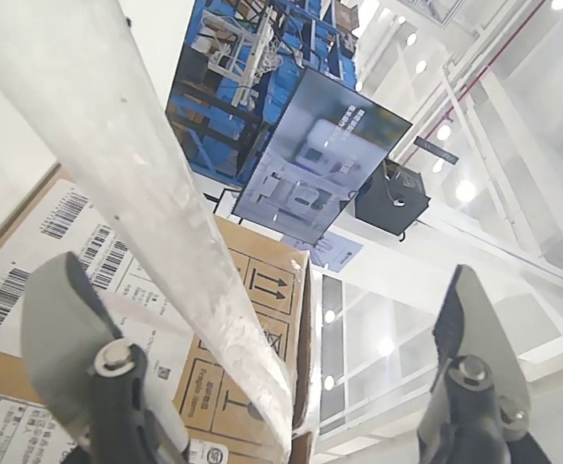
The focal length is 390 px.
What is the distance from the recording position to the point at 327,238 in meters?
4.122

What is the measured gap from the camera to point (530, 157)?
4.830m

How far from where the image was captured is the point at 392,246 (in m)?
4.283

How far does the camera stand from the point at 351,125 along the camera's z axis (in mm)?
2617

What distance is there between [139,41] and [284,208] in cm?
296.2

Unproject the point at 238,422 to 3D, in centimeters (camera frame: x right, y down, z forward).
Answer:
(-2.0, 8.9, 17.3)

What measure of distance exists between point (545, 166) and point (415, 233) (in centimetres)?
200.4

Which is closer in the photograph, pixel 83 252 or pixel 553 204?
pixel 83 252

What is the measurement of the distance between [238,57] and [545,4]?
4.247m

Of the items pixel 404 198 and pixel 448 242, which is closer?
pixel 404 198

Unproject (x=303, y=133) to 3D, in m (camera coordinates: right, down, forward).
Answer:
(0.154, -0.682, 2.718)

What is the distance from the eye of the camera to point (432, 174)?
529.3 cm

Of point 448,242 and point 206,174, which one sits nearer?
point 206,174

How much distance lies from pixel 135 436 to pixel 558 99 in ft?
20.068

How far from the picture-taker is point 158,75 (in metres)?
0.420

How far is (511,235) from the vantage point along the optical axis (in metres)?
4.721

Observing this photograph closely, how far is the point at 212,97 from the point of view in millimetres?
2818
